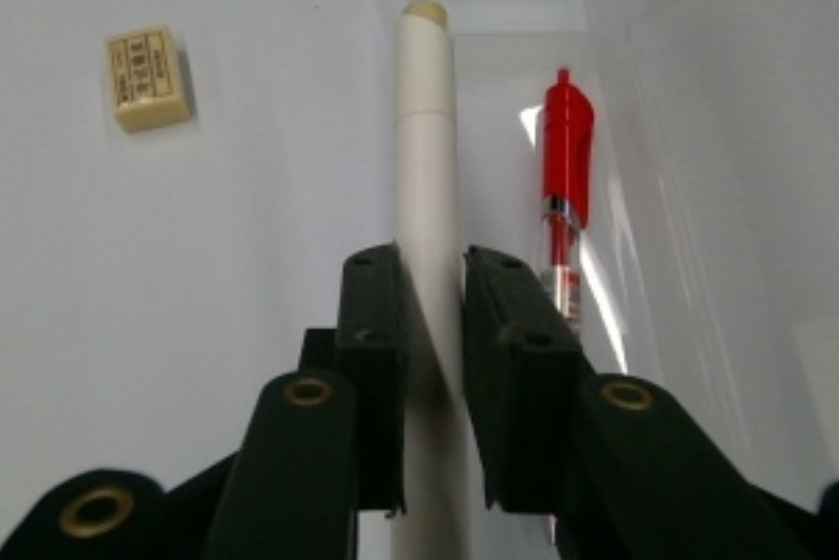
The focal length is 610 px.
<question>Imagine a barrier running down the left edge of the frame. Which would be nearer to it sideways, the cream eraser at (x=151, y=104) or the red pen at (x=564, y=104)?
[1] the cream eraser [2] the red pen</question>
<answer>1</answer>
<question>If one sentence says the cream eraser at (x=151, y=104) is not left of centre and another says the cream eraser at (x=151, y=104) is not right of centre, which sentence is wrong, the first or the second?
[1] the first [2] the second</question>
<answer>1</answer>
